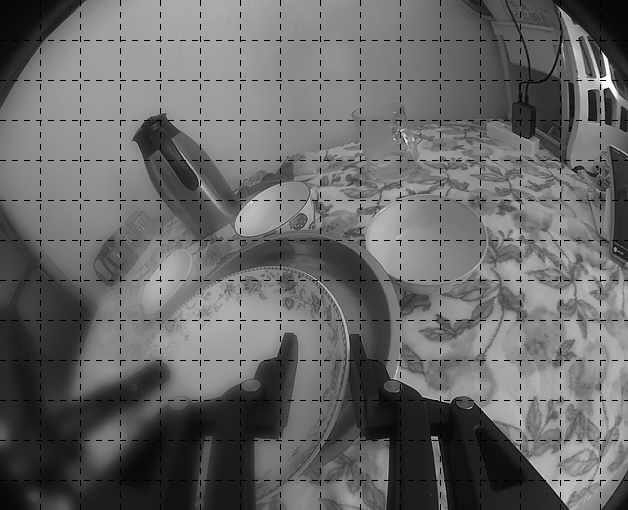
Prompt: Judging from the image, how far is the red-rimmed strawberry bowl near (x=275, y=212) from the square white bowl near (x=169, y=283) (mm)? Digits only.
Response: 215

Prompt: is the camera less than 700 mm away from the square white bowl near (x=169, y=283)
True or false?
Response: true

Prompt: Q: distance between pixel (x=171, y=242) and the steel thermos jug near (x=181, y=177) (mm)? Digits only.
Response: 280

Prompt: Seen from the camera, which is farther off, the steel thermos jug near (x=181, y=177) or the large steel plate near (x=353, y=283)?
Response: steel thermos jug

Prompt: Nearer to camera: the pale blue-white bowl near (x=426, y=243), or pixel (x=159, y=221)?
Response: pale blue-white bowl near (x=426, y=243)

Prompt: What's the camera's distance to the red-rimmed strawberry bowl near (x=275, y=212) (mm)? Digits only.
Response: 361

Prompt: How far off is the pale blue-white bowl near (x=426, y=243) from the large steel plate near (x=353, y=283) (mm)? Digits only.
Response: 89

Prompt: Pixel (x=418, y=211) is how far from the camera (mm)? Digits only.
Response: 230

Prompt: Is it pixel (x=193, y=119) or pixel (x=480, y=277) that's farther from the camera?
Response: pixel (x=193, y=119)

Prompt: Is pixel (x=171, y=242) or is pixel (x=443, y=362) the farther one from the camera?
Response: pixel (x=171, y=242)

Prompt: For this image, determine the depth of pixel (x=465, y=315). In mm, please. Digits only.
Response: 189

